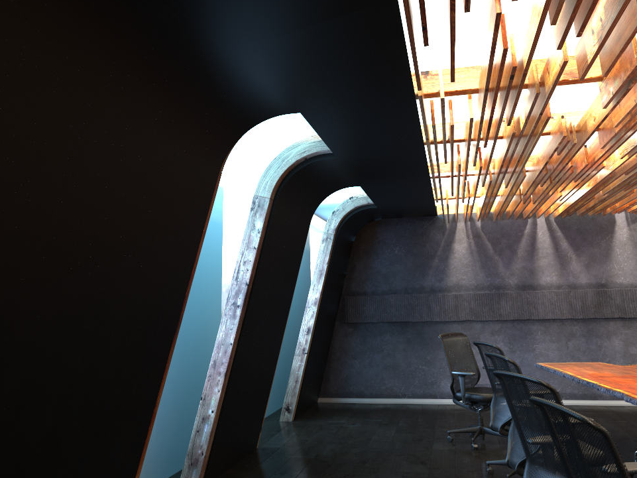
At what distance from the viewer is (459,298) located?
10068 mm

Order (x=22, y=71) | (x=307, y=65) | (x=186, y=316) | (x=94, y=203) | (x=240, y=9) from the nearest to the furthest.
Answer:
(x=22, y=71) → (x=240, y=9) → (x=94, y=203) → (x=307, y=65) → (x=186, y=316)

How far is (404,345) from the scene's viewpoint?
10.2 m

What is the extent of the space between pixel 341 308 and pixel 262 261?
4.82 metres

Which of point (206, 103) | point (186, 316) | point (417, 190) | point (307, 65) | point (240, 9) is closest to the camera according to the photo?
point (240, 9)

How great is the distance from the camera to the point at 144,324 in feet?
12.8

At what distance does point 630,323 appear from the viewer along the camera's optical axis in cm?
949

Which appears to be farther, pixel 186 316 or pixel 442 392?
pixel 442 392

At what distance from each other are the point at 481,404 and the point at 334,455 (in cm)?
182

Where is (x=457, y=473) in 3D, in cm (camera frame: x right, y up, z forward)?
(134, -224, 605)

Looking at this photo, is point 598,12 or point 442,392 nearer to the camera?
point 598,12

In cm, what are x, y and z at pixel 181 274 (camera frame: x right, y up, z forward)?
(-98, -25, 424)

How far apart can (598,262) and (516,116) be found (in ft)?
19.1

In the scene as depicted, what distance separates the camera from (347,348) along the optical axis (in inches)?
411

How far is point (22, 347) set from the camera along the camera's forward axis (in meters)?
2.83

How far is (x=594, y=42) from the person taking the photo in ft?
9.97

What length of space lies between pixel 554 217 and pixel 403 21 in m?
6.74

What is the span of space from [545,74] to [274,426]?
6.36 meters

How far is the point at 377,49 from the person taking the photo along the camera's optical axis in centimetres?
324

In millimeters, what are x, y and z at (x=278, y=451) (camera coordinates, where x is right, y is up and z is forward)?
(-466, -2405, 7143)

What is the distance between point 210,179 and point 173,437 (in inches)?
125

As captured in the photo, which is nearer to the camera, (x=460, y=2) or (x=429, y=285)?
(x=460, y=2)

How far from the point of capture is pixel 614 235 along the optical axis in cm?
964
